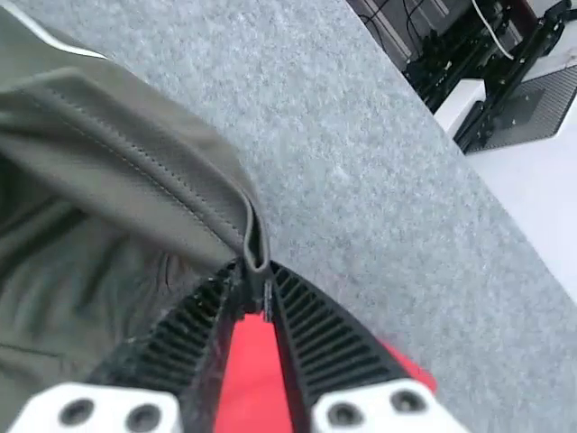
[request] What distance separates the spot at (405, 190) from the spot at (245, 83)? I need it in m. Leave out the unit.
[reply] 0.162
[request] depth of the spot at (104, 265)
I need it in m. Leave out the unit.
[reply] 0.249
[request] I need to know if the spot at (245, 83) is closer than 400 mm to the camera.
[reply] yes
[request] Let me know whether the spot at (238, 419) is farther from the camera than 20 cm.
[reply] yes
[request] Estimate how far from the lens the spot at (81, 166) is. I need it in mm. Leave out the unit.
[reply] 162
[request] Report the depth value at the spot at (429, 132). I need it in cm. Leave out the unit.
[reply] 36.7
